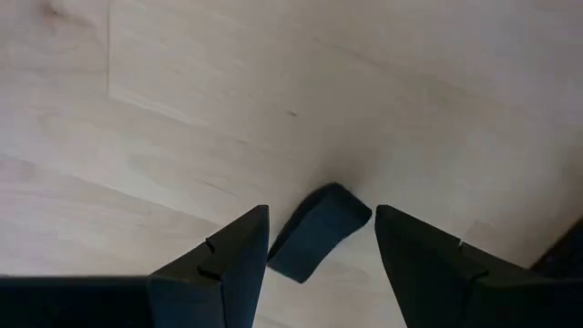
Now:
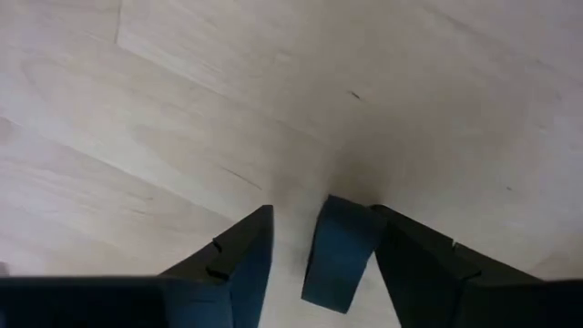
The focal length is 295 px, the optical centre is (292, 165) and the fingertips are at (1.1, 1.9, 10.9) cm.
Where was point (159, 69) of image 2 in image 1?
[146, 111]
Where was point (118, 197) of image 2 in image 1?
[122, 215]
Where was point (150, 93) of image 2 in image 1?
[141, 129]
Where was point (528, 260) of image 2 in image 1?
[461, 227]
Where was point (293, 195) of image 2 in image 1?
[270, 199]
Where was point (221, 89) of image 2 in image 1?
[196, 122]
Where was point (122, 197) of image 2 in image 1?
[125, 214]
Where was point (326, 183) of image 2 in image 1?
[299, 187]
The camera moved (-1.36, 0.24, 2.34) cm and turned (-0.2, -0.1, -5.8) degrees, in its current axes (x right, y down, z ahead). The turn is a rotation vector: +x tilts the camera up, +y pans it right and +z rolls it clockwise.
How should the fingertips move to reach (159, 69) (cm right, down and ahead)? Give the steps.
In image 1: (146, 111)
Lens distortion: small
Corrected for the turn = (146, 111) rotated by (0.2, 0.1, 5.8) degrees = (153, 96)
Shift in y = 96 − 69 = 27 px
Pixels from centre = 96 − 165 = -69 px
Depth = (focal length × move down − pixels from centre × move ahead) / shift = (295 × 0.24 − (-69) × 2.34) / 27 = (70.8 − (-161.46)) / 27 = 232.26 / 27 = 8.6 cm
Right of the camera = (x − centre x) × depth / focal length = (159 − 292) × 8.6 / 295 = -3.9 cm
Down from the camera = (y − centre y) × depth / focal length = (69 − 165) × 8.6 / 295 = -2.8 cm
From the fingertips = (right, down, depth) − fingertips = (-3.9, -2.8, 8.6) − (1.1, 1.9, 10.9) = (-5.0, -4.7, -2.3) cm
If I closed now, would that point be between the fingertips? no
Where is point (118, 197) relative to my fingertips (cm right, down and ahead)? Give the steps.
In image 1: (122, 215)
Lens distortion: small
Corrected for the turn = (122, 215) rotated by (0.2, 0.1, 5.8) degrees = (119, 197)
Shift in x = 119 − 118 = 1 px, too small to triangulate
Depth ≈ 11.4 cm
Right of the camera = (x − centre x) × depth / focal length = (118 − 292) × 11.4 / 295 = -6.7 cm
Down from the camera = (y − centre y) × depth / focal length = (197 − 165) × 11.4 / 295 = 1.2 cm
From the fingertips = (right, down, depth) − fingertips = (-6.7, 1.2, 11.4) − (1.1, 1.9, 10.9) = (-7.8, -0.7, 0.5) cm
If I closed now, would that point be between the fingertips? no
